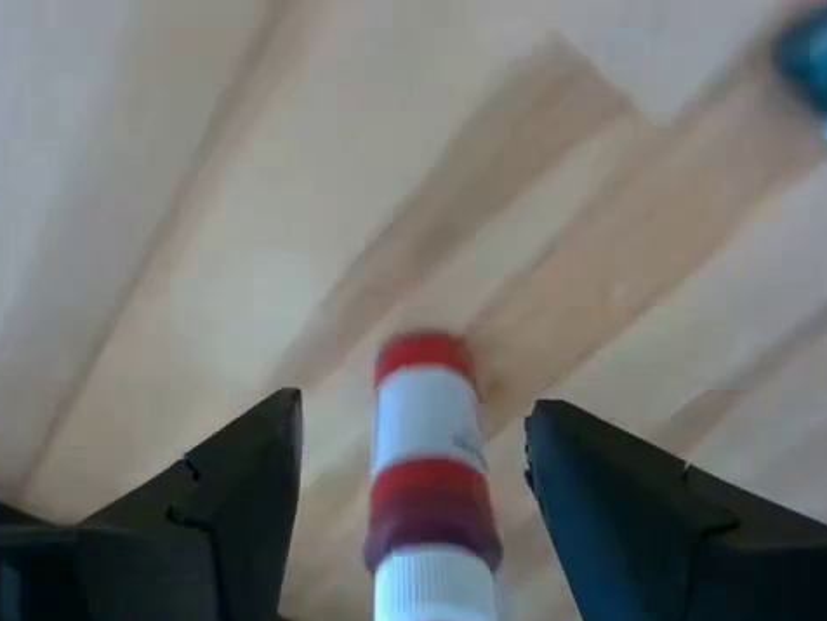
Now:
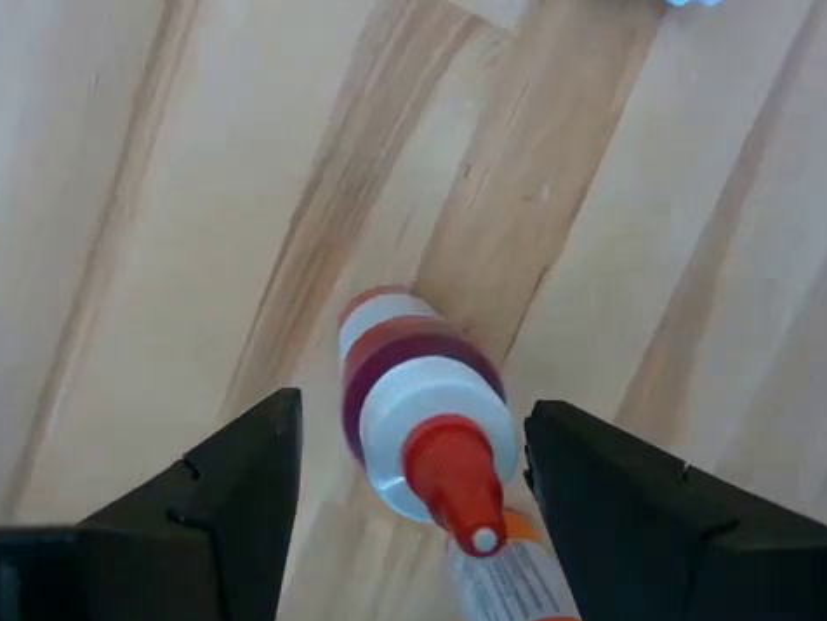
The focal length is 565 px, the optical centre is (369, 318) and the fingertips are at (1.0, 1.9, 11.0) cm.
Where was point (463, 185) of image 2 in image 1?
[542, 262]
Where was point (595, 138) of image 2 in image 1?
[701, 249]
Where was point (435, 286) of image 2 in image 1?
[482, 340]
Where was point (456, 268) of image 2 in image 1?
[507, 331]
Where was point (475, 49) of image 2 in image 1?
[615, 135]
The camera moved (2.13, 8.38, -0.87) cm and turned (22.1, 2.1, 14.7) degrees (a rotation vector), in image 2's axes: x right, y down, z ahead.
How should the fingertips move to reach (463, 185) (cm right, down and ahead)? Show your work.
In image 1: (542, 262)
Lens distortion: small
Without the rotation = (542, 262) rotated by (-22.1, -2.1, -14.7) degrees = (531, 440)
Shift in y = 440 - 185 = 255 px
Pixels from centre = 440 - 318 = 122 px
Depth = (focal length * move down - pixels from centre * move ahead) / shift = (565 * 8.38 - 122 * (-0.87)) / 255 = (4734.7 - (-106.14)) / 255 = 4840.84 / 255 = 19.0 cm
Right of the camera = (x - centre x) * depth / focal length = (463 - 369) * 19.0 / 565 = 3.2 cm
Down from the camera = (y - centre y) * depth / focal length = (185 - 318) * 19.0 / 565 = -4.5 cm
From the fingertips = (right, down, depth) - fingertips = (3.2, -4.5, 19.0) - (1.0, 1.9, 11.0) = (2.2, -6.4, 8.0) cm
Would closing now pinch that exact spot? no
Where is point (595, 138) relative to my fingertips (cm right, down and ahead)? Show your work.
In image 1: (701, 249)
Lens distortion: small
Without the rotation = (701, 249) rotated by (-22.1, -2.1, -14.7) degrees = (674, 388)
Shift in y = 388 - 138 = 250 px
Pixels from centre = 388 - 318 = 70 px
Depth = (focal length * move down - pixels from centre * move ahead) / shift = (565 * 8.38 - 70 * (-0.87)) / 250 = (4734.7 - (-60.9)) / 250 = 4795.6 / 250 = 19.2 cm
Right of the camera = (x - centre x) * depth / focal length = (595 - 369) * 19.2 / 565 = 7.7 cm
Down from the camera = (y - centre y) * depth / focal length = (138 - 318) * 19.2 / 565 = -6.1 cm
From the fingertips = (right, down, depth) - fingertips = (7.7, -6.1, 19.2) - (1.0, 1.9, 11.0) = (6.7, -8.0, 8.2) cm
Would closing now pinch that exact spot? no
